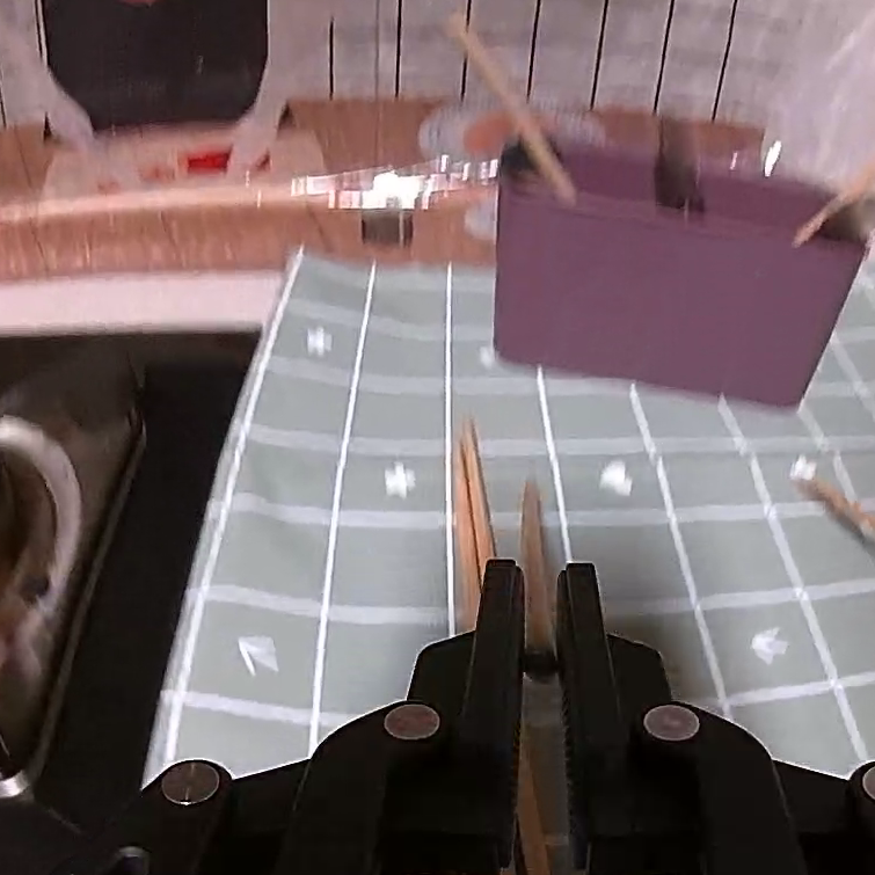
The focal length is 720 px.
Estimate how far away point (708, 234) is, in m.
0.32
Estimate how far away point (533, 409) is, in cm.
36.6
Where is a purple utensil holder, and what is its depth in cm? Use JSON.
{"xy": [625, 287], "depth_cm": 35.1}
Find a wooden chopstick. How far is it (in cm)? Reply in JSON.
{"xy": [824, 491], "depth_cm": 33.1}
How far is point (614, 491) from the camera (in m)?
0.32
